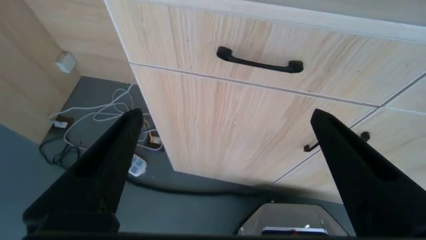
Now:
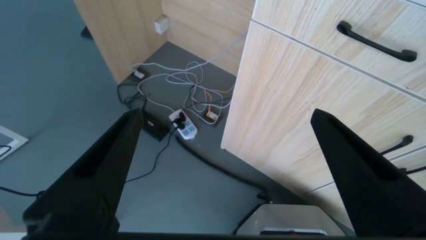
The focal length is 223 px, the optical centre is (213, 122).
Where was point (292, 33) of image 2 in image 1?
[178, 67]
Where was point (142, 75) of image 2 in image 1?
[65, 124]
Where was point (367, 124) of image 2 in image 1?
[291, 125]
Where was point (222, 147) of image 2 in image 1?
[176, 170]
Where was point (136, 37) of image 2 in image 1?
[39, 86]
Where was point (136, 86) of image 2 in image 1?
[62, 138]
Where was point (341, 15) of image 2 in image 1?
[216, 42]
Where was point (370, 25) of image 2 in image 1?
[248, 45]
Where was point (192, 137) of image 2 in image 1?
[143, 171]
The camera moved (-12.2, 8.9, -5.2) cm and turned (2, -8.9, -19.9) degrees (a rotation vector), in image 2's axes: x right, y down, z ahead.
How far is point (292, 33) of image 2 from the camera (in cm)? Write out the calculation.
Same point in image 1: (178, 67)
Lens distortion: small
Corrected for the turn = (178, 67) rotated by (-2, 8.9, 19.9) degrees = (231, 73)
Disparity in x = 231 - 292 = -61 px
Pixels from centre = 231 - 213 = 18 px
Depth = (focal length · move right - pixels from centre · move ahead) / disparity = (223 · (-12.2) - 18 · (-5.2)) / (-61) = (-2720.6 - (-93.6)) / (-61) = -2627 / (-61) = 43.1 cm
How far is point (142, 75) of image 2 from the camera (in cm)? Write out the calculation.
Same point in image 1: (65, 124)
Lens distortion: small
Corrected for the turn = (65, 124) rotated by (-2, 8.9, 19.9) degrees = (116, 91)
Disparity in x = 116 - 142 = -26 px
Pixels from centre = 116 - 213 = -97 px
Depth = (focal length · move right - pixels from centre · move ahead) / disparity = (223 · (-12.2) - (-97) · (-5.2)) / (-26) = (-2720.6 - 504.4) / (-26) = -3225 / (-26) = 124.0 cm
